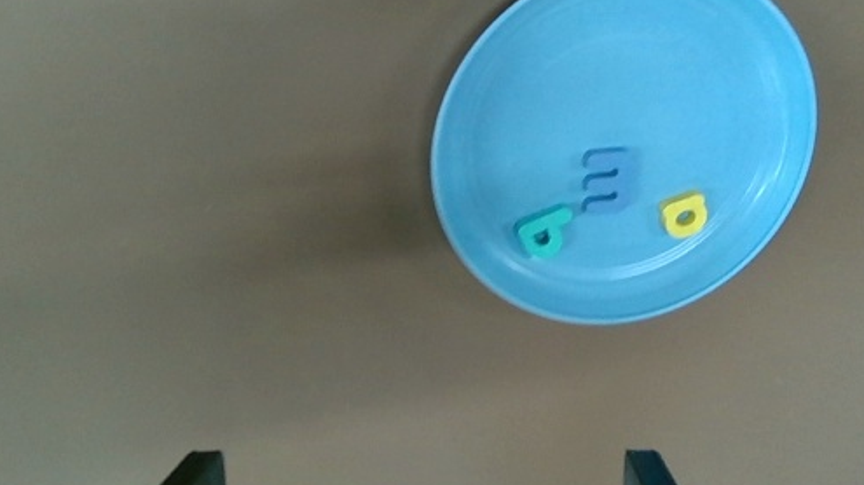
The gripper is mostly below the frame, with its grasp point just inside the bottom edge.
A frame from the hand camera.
Query: What's the spacing between the jaw tips and the blue plate located at (x=625, y=133)?
Result: Approximately 23.6 cm
